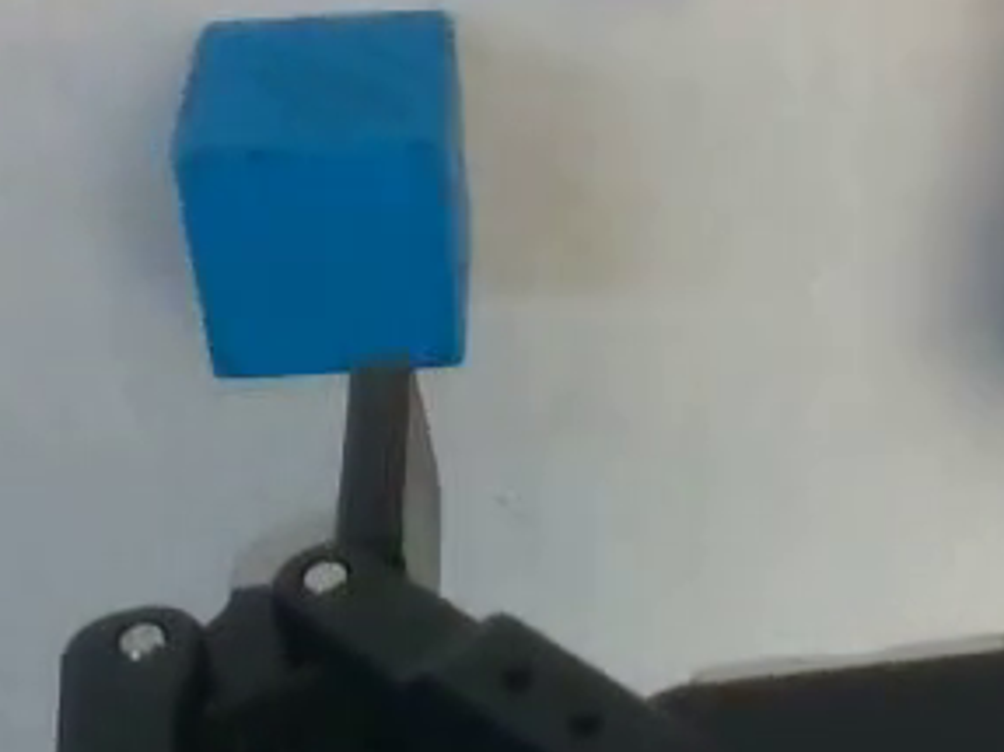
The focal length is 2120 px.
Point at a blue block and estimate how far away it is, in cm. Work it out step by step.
Pixel: (320, 141)
Edges: (311, 20), (333, 369)
Apparent span = √((333 − 311)² + (369 − 20)²) = 350 px
Physical span ≈ 6.6 cm
Distance = focal length × physical span / apparent span = 2120 × 6.6 / 350 = 40.0 cm
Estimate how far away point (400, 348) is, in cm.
40.3
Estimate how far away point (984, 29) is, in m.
0.412
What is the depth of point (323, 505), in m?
0.491
